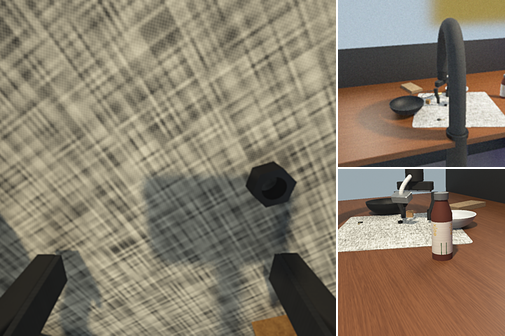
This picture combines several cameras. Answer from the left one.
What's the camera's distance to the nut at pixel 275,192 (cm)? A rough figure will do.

9 cm from the camera.

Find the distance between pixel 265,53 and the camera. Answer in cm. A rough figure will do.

Roughly 7 cm from the viewpoint.

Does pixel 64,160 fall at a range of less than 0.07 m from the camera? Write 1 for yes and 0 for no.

0

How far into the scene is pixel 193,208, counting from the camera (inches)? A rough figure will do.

Estimated at 4 in.

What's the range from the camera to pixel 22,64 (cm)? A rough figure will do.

8 cm or so.

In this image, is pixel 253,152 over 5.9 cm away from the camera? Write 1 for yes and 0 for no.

1

